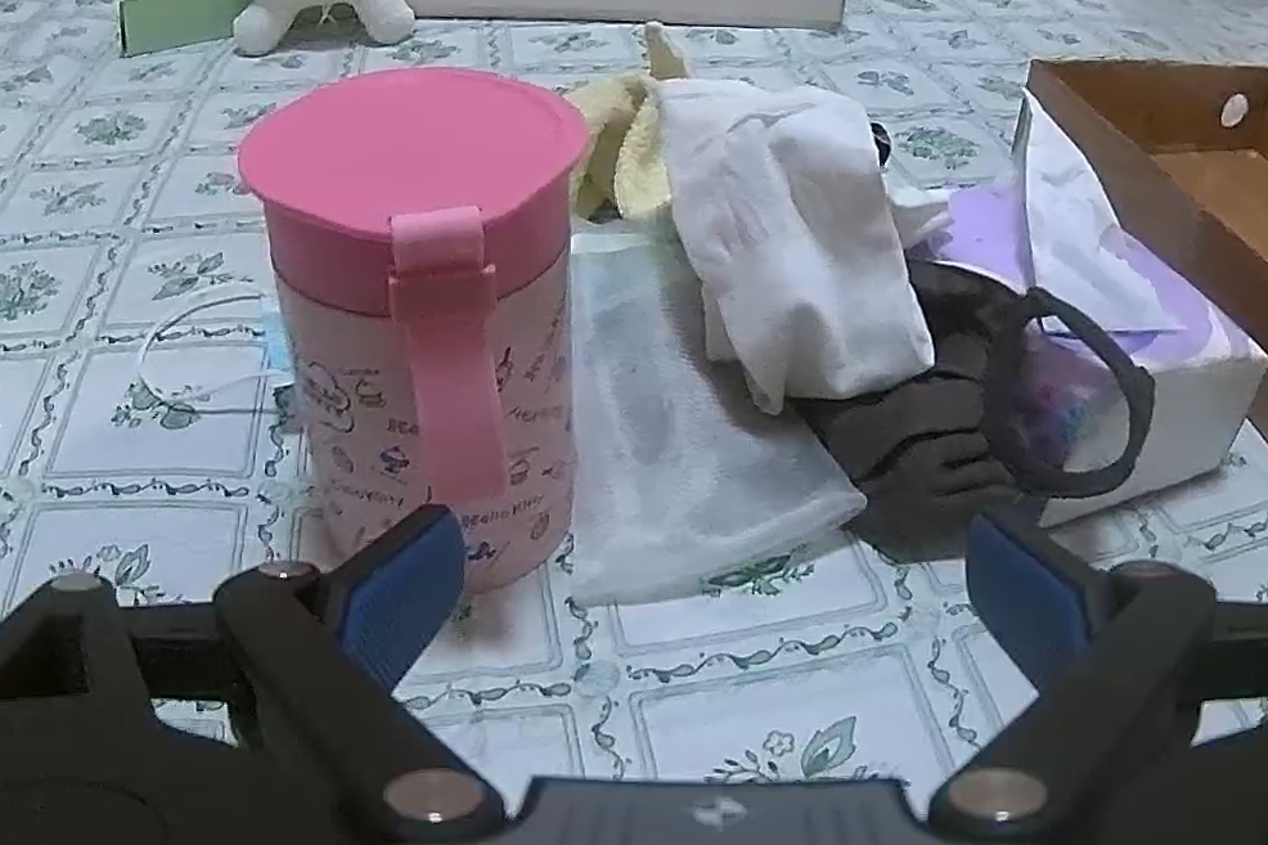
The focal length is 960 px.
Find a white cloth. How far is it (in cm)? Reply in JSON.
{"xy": [795, 233], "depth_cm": 31.2}
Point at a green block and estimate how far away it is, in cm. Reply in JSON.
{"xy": [184, 1], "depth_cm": 58.6}
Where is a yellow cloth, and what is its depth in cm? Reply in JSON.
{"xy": [621, 149], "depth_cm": 42.2}
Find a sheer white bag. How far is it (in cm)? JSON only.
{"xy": [692, 452], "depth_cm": 30.9}
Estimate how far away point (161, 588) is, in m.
0.254
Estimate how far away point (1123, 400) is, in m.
0.286
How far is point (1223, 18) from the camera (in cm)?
91.0
